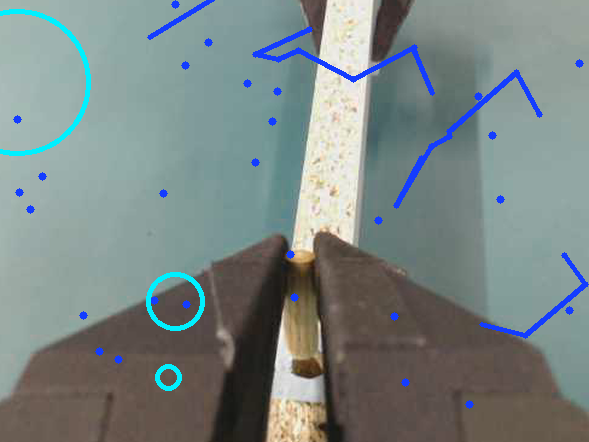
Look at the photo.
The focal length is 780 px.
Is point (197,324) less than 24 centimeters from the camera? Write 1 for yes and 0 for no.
1

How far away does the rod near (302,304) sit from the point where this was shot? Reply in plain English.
The camera's distance to the rod near (302,304) comes out to 15.4 centimeters.

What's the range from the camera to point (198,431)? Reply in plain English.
Along the camera's viewing axis, point (198,431) is 8.2 centimeters out.

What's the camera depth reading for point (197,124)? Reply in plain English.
The camera sees point (197,124) at a depth of 31.9 centimeters.

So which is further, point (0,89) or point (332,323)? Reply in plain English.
Of the two, point (0,89) and point (332,323), the farther is point (0,89).

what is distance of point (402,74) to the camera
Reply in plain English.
Point (402,74) appears at a camera distance of 32.5 centimeters.

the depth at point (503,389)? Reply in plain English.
Along the camera's viewing axis, point (503,389) is 8.0 centimeters out.

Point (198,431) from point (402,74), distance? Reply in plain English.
Point (198,431) and point (402,74) sit about 26.3 centimeters from each other.

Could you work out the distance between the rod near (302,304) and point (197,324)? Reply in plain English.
The distance of the rod near (302,304) from point (197,324) is about 5.4 centimeters.

